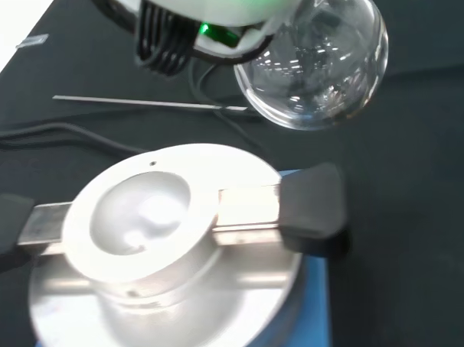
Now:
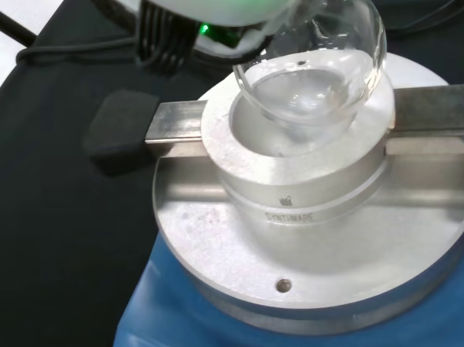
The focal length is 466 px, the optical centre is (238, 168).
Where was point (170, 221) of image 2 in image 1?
[43, 314]
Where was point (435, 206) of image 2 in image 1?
[259, 286]
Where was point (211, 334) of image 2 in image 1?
out of view
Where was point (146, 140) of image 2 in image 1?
[18, 242]
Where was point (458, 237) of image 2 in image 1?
[276, 312]
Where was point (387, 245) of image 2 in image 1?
[219, 324]
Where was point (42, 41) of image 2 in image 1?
out of view
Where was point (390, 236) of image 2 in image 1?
[222, 316]
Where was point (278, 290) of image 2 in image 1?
out of view
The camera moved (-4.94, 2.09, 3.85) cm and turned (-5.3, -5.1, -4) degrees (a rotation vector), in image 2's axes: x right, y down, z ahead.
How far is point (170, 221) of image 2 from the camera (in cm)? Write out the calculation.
In image 1: (43, 314)
Lens distortion: small
With the camera's turn undone = (43, 314) rotated by (5.3, 5.1, 4) degrees = (86, 252)
Shift in x = 86 − 170 = -84 px
Pixels from centre = 86 − 238 = -152 px
Depth = (focal length × move right − pixels from centre × move ahead) ÷ shift = (466 × (-4.94) − (-152) × 3.85) ÷ (-84) = (-2302.04 − (-585.2)) ÷ (-84) = -1716.84 ÷ (-84) = 20.4 cm
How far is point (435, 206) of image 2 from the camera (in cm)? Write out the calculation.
In image 1: (259, 286)
Lens distortion: small
With the camera's turn undone = (259, 286) rotated by (5.3, 5.1, 4) degrees = (293, 244)
Shift in x = 293 − 435 = -142 px
Pixels from centre = 293 − 238 = 55 px
Depth = (focal length × move right − pixels from centre × move ahead) ÷ shift = (466 × (-4.94) − 55 × 3.85) ÷ (-142) = (-2302.04 − 211.75) ÷ (-142) = -2513.79 ÷ (-142) = 17.7 cm
